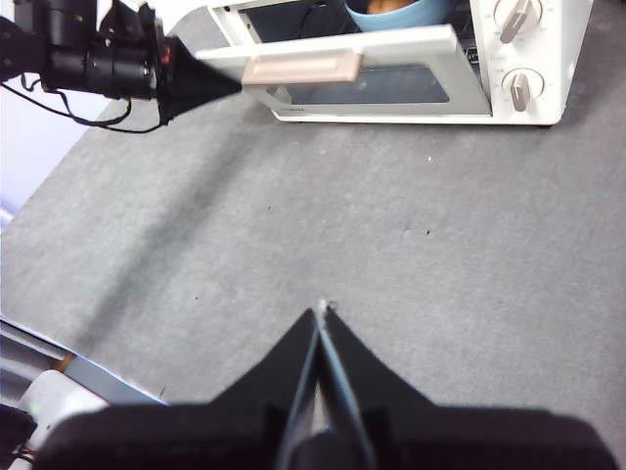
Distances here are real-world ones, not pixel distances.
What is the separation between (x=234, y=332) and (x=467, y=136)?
346 mm

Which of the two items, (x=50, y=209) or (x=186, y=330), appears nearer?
(x=186, y=330)

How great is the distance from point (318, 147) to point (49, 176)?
22.89 inches

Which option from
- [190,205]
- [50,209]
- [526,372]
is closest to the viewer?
[526,372]

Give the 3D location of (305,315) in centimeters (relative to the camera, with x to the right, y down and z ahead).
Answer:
(-0.4, 2.2, 12.0)

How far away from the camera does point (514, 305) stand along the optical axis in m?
0.39

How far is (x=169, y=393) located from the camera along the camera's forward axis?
0.47 metres

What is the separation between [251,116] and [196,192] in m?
0.16

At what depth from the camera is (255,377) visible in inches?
3.47

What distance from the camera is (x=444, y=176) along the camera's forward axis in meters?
0.49

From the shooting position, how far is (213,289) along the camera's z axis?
1.751ft

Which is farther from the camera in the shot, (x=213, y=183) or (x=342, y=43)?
(x=213, y=183)

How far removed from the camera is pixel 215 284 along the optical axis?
21.14 inches

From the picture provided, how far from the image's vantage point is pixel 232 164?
65.7cm

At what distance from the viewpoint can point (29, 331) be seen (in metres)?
0.62

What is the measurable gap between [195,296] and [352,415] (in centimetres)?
48.8

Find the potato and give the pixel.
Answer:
[390, 5]

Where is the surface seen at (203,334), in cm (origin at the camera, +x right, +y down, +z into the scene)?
(-13.3, 11.4, 50.1)
